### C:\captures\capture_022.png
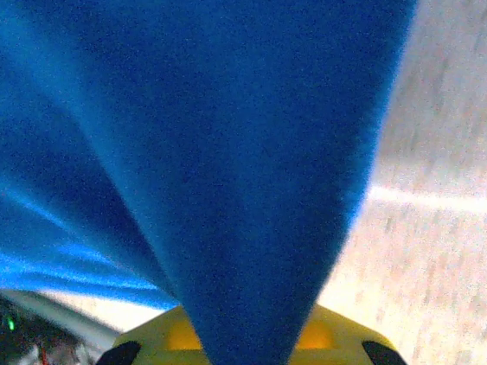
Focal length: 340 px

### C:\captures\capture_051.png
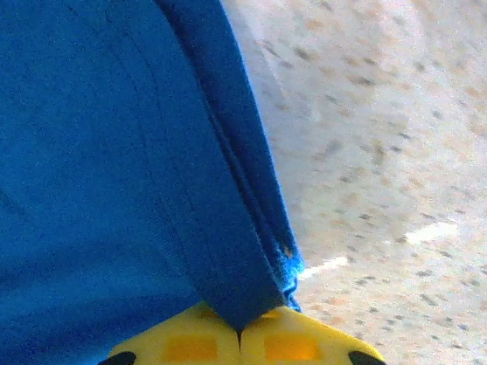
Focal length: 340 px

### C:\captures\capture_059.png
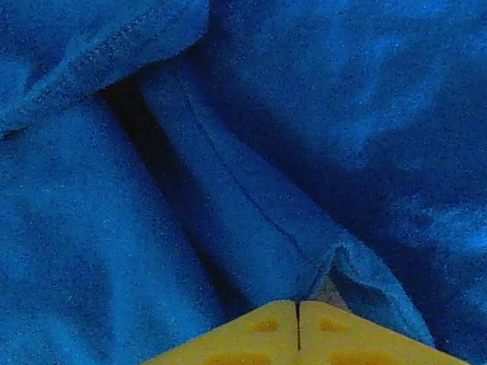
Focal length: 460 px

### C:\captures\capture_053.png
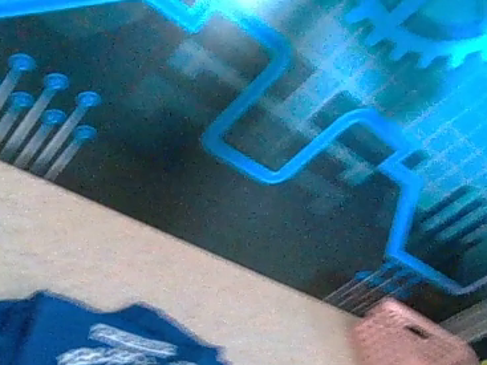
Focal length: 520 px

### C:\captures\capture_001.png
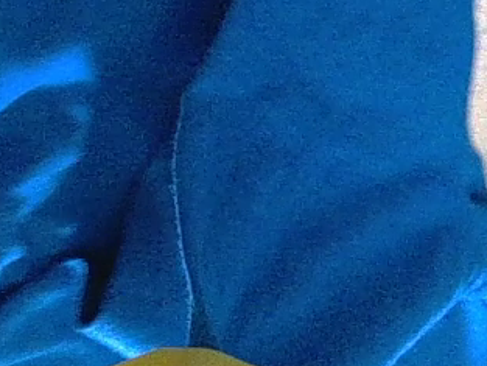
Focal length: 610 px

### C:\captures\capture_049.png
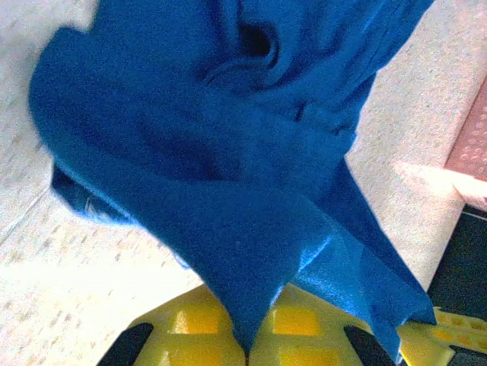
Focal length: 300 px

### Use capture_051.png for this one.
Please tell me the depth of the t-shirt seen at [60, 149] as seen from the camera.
I'd say 9.1 centimetres.

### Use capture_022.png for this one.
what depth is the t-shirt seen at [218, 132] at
About 10.5 centimetres.

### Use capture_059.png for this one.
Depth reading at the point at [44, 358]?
Somewhere near 16.0 centimetres.

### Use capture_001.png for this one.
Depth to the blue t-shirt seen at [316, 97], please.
Roughly 21.5 centimetres from the viewpoint.

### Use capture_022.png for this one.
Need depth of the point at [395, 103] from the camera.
It's roughly 10.4 centimetres from the lens.

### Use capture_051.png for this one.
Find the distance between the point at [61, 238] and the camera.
Estimated at 10.0 centimetres.

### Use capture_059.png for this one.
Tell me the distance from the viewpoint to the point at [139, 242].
13.9 centimetres or so.

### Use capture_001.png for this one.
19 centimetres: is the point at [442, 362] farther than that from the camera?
yep

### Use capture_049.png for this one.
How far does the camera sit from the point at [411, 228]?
That's 49.8 centimetres.

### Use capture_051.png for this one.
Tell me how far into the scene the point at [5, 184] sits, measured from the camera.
9.6 centimetres, roughly.

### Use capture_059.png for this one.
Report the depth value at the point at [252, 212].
13.1 centimetres.

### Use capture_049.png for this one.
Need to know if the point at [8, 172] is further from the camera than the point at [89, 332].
nope

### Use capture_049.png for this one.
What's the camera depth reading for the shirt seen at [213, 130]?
The camera is 19.6 centimetres from the shirt seen at [213, 130].

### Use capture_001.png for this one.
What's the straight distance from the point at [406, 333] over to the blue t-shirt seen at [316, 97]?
Just about 12.7 centimetres.

